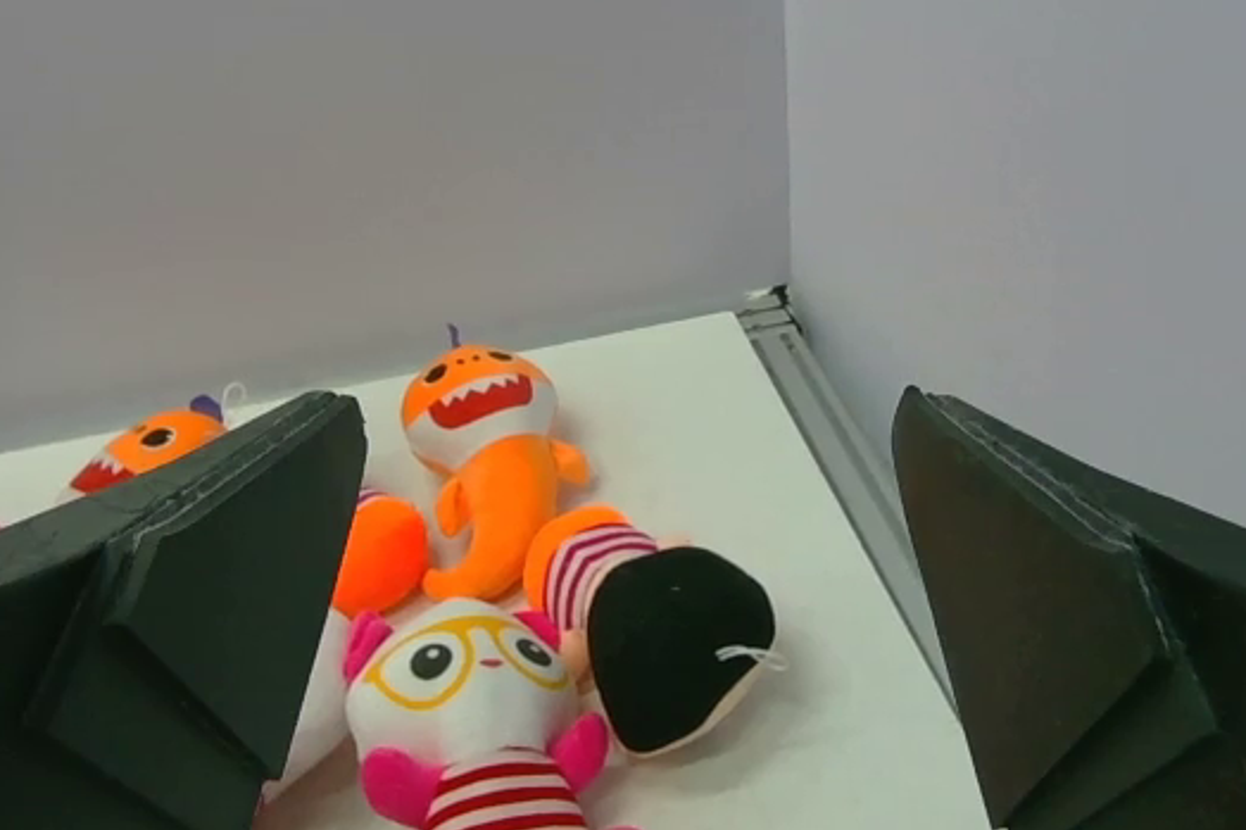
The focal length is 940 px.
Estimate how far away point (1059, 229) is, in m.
0.481
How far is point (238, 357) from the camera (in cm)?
89.4
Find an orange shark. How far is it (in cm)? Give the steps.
Position in the image: (476, 412)
Opposite edges: (443, 476), (584, 458)
Apparent span = √((584 - 443)² + (476 - 458)²) = 142 px
Physical span ≈ 10.6 cm
Depth = focal length · physical span / apparent span = 940 · 10.6 / 142 = 70.2 cm
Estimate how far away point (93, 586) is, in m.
0.078
